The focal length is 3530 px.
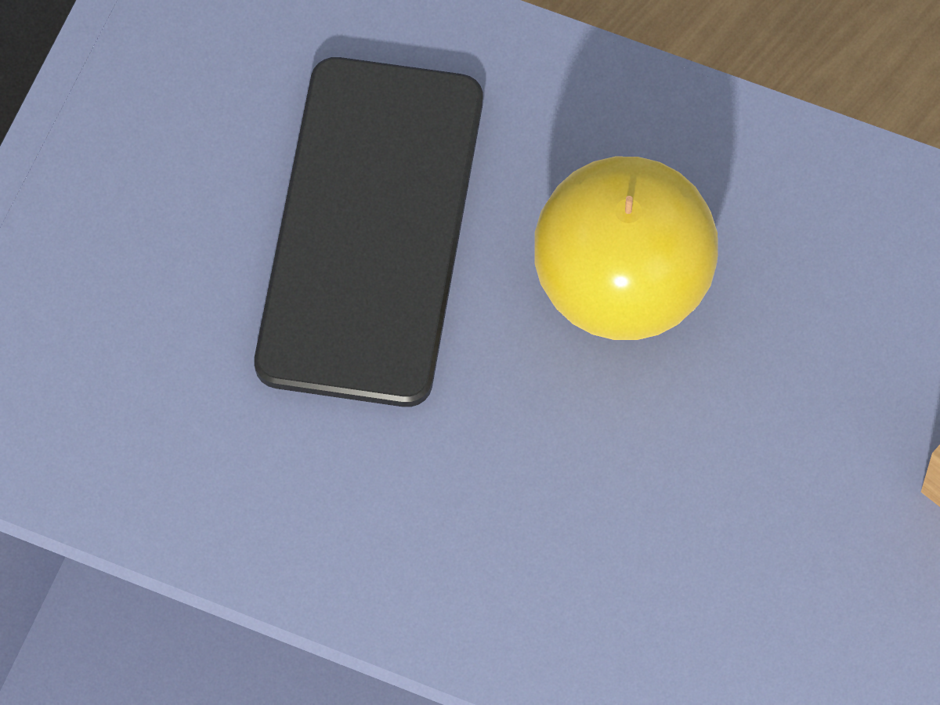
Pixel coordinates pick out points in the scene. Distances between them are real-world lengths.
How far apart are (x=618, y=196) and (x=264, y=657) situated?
404mm

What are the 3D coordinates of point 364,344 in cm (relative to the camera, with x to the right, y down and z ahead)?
(-4.0, -0.3, 134.0)

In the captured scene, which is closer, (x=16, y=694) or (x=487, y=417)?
(x=487, y=417)

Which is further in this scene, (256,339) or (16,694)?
(16,694)

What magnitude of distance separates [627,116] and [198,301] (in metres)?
0.18

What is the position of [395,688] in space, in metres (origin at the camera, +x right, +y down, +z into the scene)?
(-0.034, 0.154, 1.616)

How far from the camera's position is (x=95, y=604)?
5.359 ft

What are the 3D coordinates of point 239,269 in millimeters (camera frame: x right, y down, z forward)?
(-89, -32, 1363)

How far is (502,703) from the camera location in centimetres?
129.1

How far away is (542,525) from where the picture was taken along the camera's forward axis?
131.9cm

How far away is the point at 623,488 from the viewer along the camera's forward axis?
1324 mm

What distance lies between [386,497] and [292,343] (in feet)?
0.23

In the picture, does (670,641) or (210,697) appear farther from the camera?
(210,697)

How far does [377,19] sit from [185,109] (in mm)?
85

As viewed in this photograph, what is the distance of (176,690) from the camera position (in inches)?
63.64

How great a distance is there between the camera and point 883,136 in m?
1.38

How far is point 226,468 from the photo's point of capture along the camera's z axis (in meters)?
1.33

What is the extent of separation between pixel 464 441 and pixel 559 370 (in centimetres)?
4.6

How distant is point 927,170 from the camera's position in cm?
137.6

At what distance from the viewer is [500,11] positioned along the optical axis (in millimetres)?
1407

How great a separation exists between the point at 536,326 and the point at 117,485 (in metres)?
0.17
